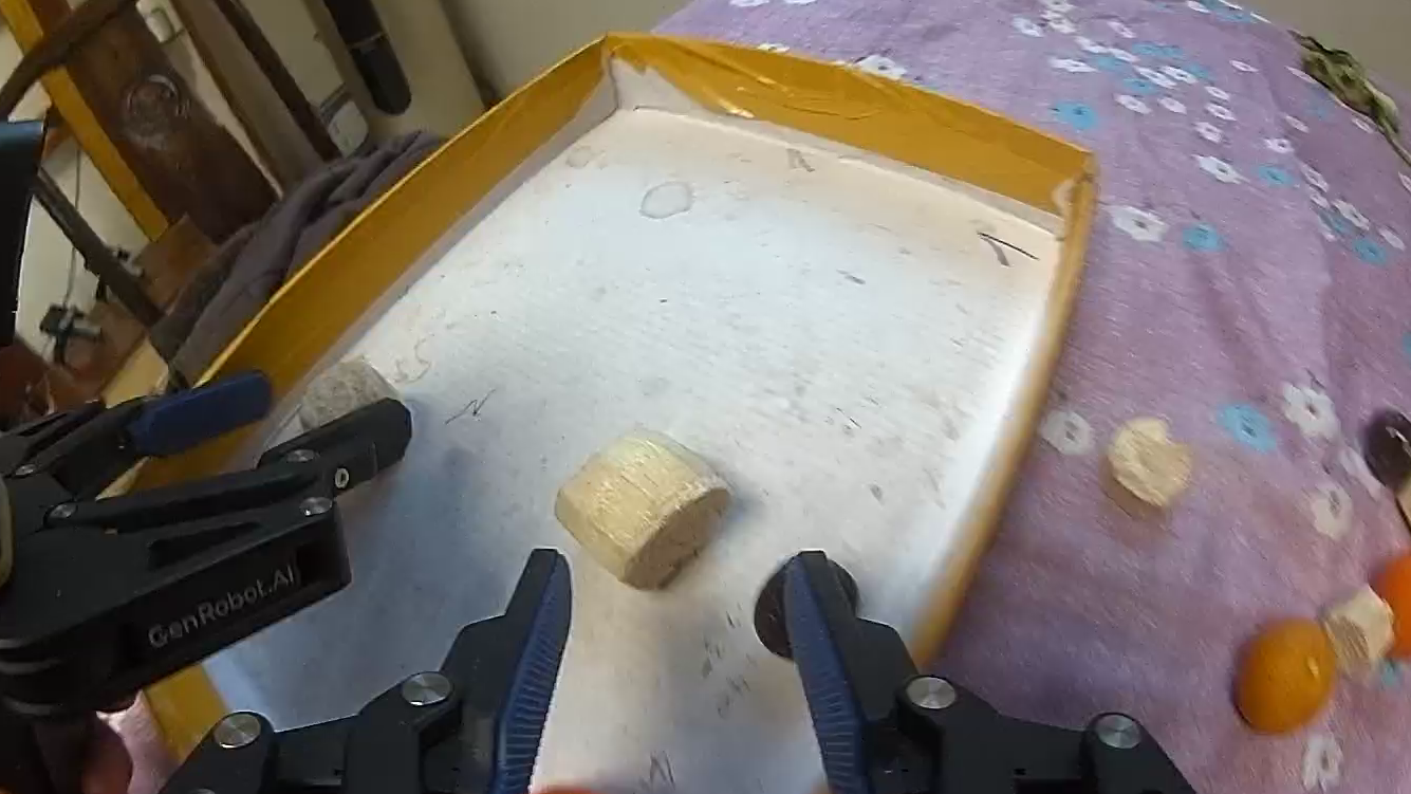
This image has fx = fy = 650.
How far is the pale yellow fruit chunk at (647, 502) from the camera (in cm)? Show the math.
Actual size ≈ 3.5 cm
Edges: (593, 557), (696, 454)
Size in the image = sqrt((696 - 593)^2 + (557 - 454)^2) = 146 px
Depth = focal length * actual size / size in the image = 650 * 3.5 / 146 = 15.6 cm
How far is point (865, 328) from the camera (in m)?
0.20
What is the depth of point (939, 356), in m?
0.19
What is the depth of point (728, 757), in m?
0.14
